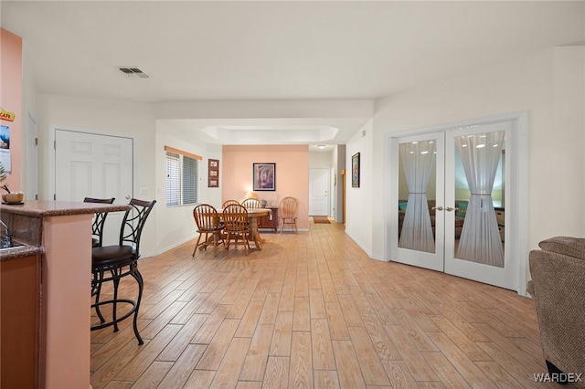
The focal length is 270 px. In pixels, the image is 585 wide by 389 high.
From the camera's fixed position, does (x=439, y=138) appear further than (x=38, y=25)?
Yes

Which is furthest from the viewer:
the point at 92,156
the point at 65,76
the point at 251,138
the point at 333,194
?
the point at 333,194

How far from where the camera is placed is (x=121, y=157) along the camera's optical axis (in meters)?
4.25

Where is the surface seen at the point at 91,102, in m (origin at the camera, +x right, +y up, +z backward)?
(-2.97, 1.36, -4.07)

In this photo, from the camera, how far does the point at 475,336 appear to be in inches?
82.0

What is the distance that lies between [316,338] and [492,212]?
8.74ft

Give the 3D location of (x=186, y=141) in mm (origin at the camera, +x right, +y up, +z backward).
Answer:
(-2230, 1110, -5801)

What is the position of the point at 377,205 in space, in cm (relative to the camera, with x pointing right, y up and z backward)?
(135, -17, -433)

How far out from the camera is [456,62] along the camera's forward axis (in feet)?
10.1

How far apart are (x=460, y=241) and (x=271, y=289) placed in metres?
2.49

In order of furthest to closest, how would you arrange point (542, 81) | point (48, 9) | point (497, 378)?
point (542, 81) > point (48, 9) > point (497, 378)

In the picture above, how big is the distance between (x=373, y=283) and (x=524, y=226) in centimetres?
171

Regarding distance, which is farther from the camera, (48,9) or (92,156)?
(92,156)

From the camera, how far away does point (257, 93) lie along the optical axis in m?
4.07

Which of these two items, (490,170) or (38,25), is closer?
(38,25)

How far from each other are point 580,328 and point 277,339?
5.71 feet

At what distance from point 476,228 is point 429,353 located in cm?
216

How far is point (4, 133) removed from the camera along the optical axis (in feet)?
7.55

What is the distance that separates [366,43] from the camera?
2654 millimetres

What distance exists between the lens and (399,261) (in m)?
4.13

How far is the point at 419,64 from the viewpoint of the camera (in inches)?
123

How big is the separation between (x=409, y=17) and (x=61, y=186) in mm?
4637

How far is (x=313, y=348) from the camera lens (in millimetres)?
1921
